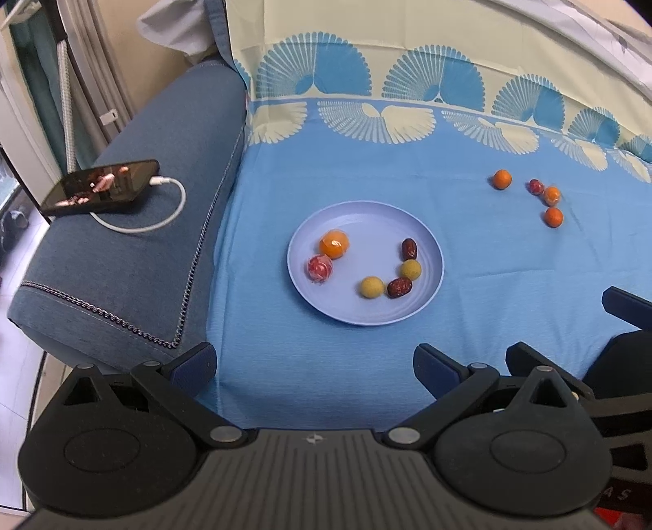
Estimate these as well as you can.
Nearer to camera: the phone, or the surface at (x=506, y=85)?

the phone

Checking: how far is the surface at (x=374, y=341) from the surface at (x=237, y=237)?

24.3 cm

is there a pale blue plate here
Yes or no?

yes

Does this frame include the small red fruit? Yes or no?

yes

